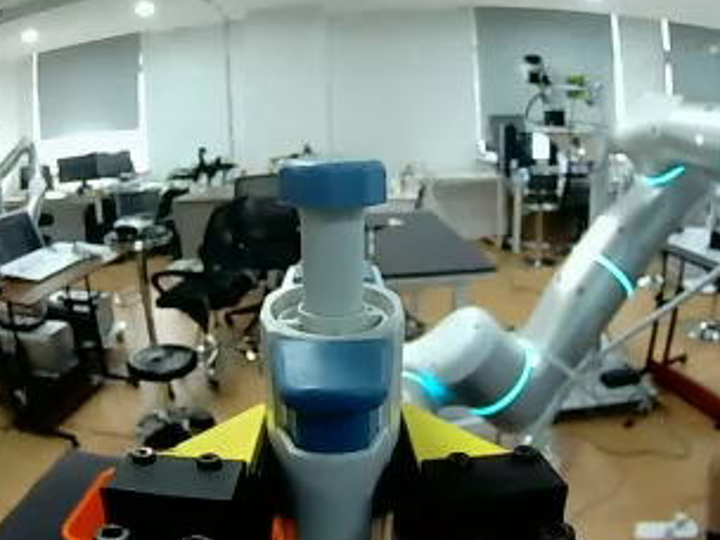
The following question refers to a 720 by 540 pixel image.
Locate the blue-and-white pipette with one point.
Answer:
(332, 325)

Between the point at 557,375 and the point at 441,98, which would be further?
the point at 441,98

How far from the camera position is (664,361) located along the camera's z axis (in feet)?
7.562

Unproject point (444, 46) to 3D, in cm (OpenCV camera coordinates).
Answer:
(90.0, -229.3, 479.7)

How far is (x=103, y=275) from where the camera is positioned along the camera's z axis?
417.3cm

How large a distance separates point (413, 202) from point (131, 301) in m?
2.236

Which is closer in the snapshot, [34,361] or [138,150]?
[34,361]

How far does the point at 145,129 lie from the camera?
5.031 metres

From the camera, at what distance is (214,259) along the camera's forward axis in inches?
97.99

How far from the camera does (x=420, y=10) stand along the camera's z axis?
469.5 cm

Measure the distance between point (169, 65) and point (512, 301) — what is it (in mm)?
4213

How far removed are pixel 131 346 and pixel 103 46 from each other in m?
3.771

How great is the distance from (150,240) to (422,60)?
11.723 ft

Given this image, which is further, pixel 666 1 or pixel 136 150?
pixel 136 150

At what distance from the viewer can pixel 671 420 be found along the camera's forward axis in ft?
6.304

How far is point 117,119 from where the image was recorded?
4.900 metres

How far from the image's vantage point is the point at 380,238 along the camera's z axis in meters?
2.316

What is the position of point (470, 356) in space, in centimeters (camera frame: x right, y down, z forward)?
(12.5, 9.9, 55.7)
